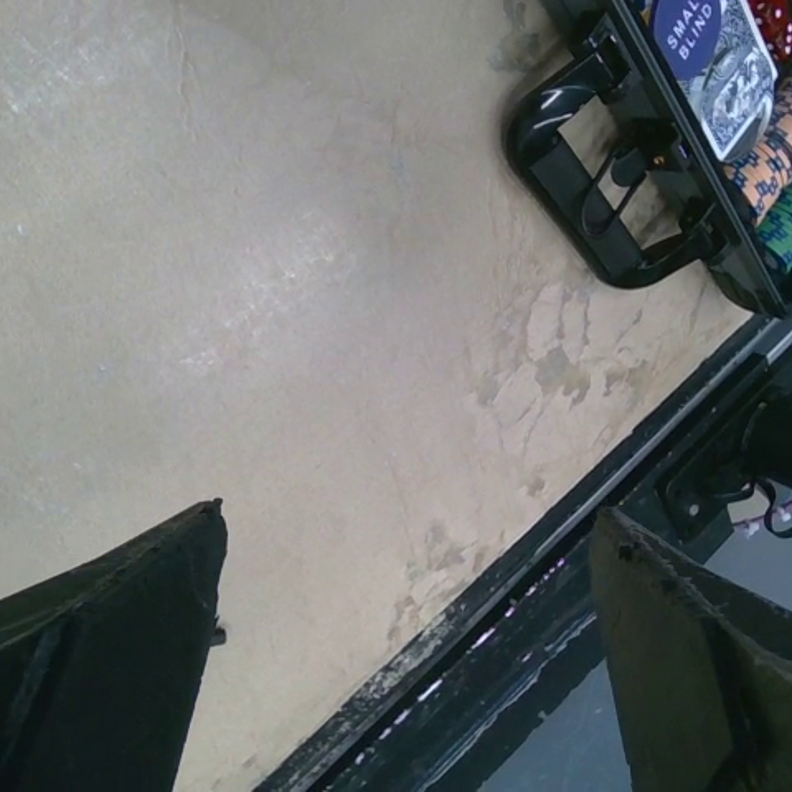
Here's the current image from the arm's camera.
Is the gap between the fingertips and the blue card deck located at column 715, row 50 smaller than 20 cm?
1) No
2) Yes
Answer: 1
